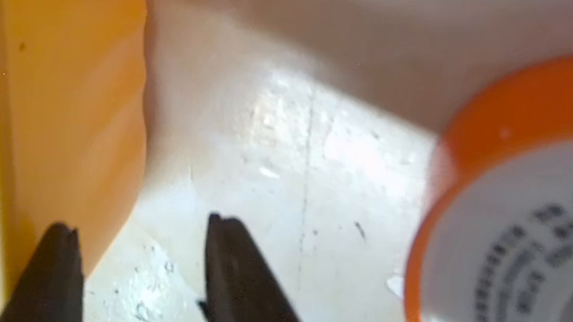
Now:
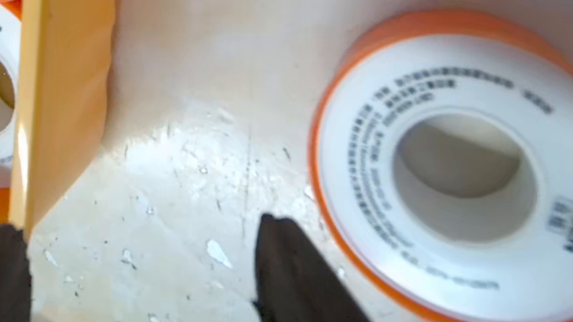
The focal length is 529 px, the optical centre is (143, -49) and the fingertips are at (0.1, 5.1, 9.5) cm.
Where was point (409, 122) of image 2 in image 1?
out of view
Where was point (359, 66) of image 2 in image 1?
[509, 160]
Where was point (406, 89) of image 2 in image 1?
out of view
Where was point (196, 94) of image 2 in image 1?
[228, 137]
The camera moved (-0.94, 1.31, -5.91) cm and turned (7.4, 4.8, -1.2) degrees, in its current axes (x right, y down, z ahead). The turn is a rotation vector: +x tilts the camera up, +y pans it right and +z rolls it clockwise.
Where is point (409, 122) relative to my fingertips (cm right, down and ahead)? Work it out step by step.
Same point in image 1: out of view, so can't triangulate
Depth: about 13.4 cm
Right of the camera: about 6.8 cm
Down from the camera: about 4.1 cm
Offset = (right, down, depth) - fingertips = (6.8, 4.1, 13.4) - (0.1, 5.1, 9.5) = (6.7, -1.0, 3.9) cm
Between the fingers? no
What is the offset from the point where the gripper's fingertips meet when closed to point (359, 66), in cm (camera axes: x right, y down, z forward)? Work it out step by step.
Same point in image 1: (509, 160)
Lens distortion: small
Corrected for the turn = (509, 160) rotated by (-7.4, -4.8, 1.2) degrees = (462, 237)
Shift in y = 237 - 66 = 171 px
Pixels from centre = 237 - (-49) = 286 px
Depth = (focal length * move down - pixels from centre * move ahead) / shift = (529 * 1.31 - 286 * (-5.91)) / 171 = (692.99 - (-1690.26)) / 171 = 2383.25 / 171 = 13.9 cm
Right of the camera: about 5.7 cm
Down from the camera: about 2.8 cm
Offset = (right, down, depth) - fingertips = (5.7, 2.8, 13.9) - (0.1, 5.1, 9.5) = (5.6, -2.3, 4.4) cm
Between the fingers? no
